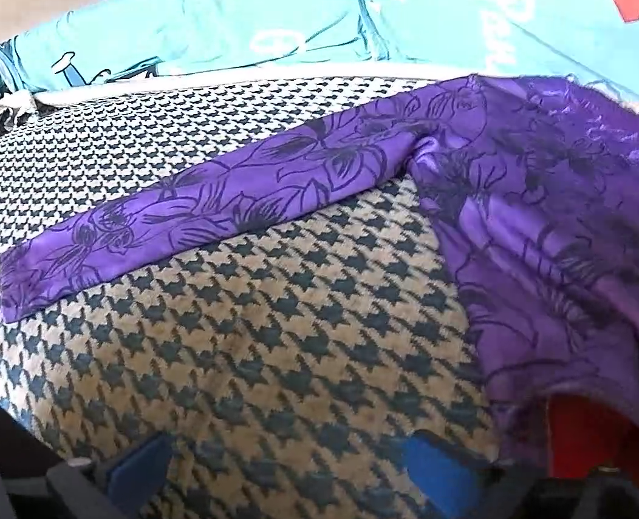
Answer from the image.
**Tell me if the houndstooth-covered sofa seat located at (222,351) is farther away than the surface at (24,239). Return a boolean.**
False

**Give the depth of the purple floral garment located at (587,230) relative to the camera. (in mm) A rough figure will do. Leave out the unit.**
257

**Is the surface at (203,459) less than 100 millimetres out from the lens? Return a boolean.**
False

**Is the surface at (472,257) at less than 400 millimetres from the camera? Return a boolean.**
True

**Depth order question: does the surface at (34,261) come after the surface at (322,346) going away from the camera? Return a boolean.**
True

